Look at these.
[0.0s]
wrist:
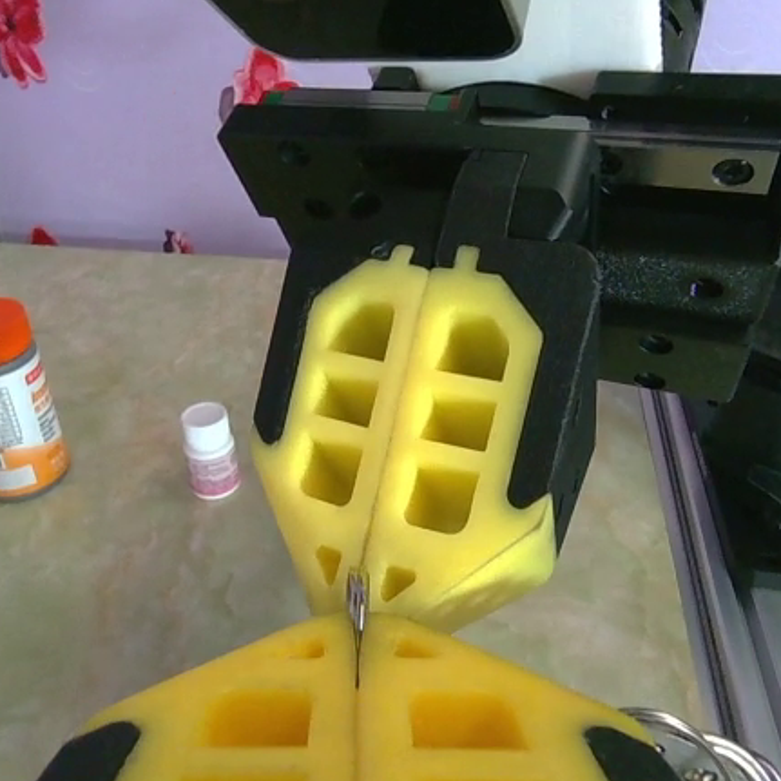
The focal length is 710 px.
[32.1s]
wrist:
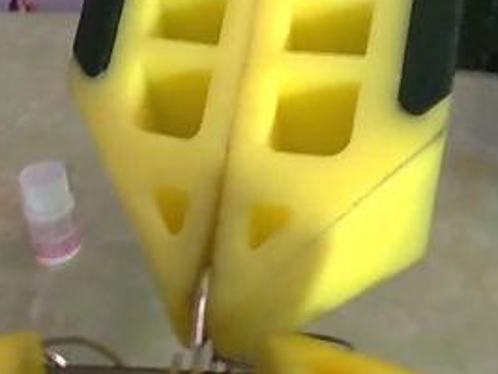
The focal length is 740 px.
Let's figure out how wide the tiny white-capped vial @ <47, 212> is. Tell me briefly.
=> 2.6 centimeters or so.
